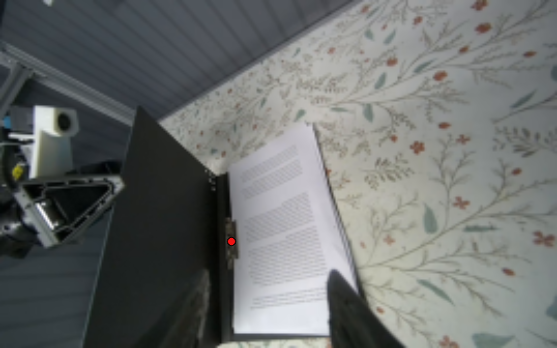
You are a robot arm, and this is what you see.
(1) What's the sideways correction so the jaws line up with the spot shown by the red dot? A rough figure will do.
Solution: left by 0.07 m
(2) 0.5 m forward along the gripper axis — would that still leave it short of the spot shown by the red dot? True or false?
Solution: false
